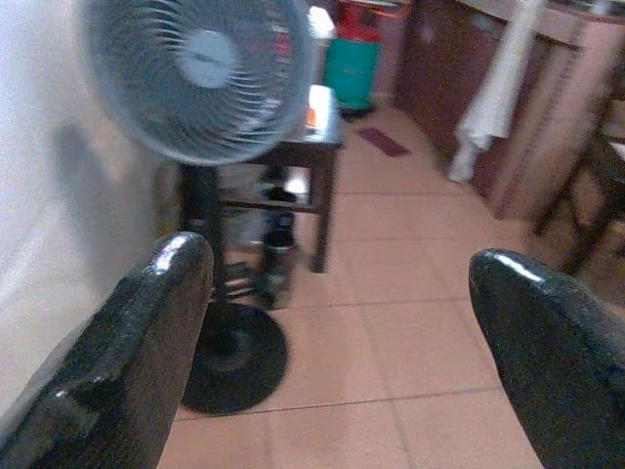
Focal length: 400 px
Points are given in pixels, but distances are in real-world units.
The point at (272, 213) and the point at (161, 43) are 684 mm apart.
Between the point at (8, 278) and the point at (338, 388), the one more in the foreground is the point at (8, 278).
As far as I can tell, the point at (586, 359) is 62 mm from the camera.
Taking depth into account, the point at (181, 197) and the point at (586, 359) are 968 mm apart.
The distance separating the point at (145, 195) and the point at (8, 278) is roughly 545 mm.
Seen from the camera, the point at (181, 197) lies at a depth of 952 mm.
